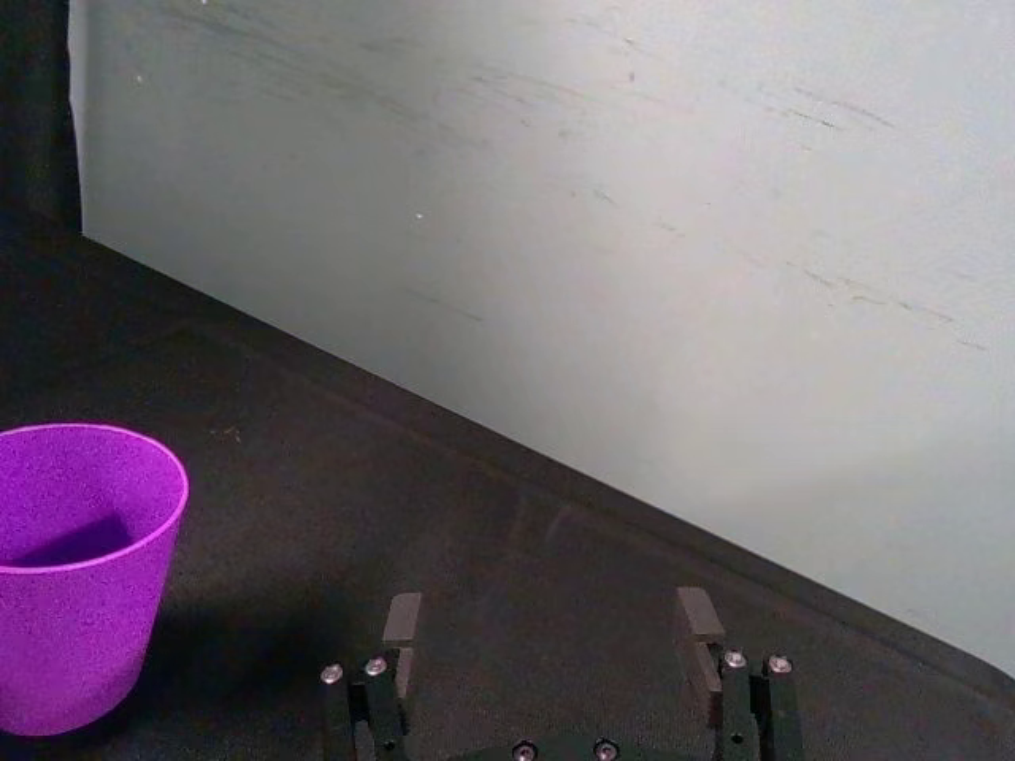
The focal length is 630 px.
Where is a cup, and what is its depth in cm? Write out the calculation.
Pixel: (92, 495)
Edge pixels: (94, 425), (94, 718)
Size in the image = 718 − 425 = 293 px
True size ≈ 9.6 cm
Depth = focal length × true size / size in the image = 630 × 9.6 / 293 = 20.6 cm
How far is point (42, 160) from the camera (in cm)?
78.1
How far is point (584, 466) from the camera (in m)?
0.766
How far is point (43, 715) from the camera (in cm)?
18.9
